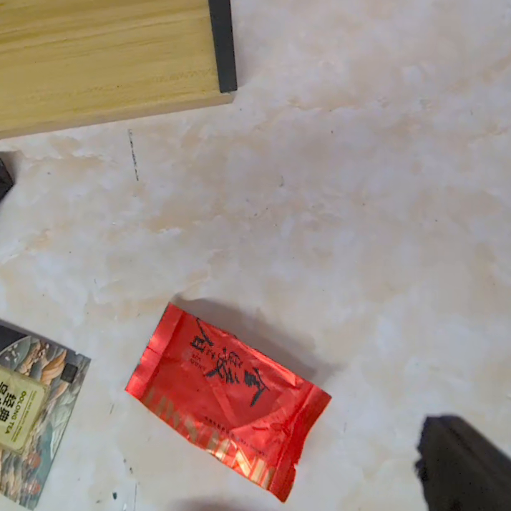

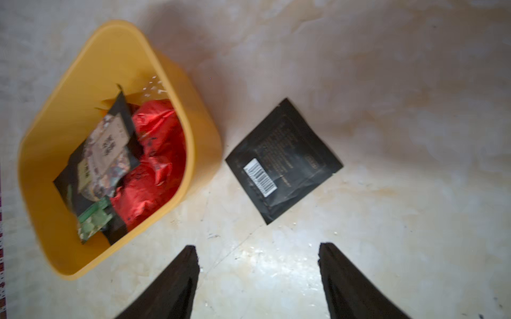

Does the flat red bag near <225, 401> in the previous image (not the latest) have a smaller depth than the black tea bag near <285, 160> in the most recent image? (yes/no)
No
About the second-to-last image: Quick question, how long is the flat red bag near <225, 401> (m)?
About 0.102 metres
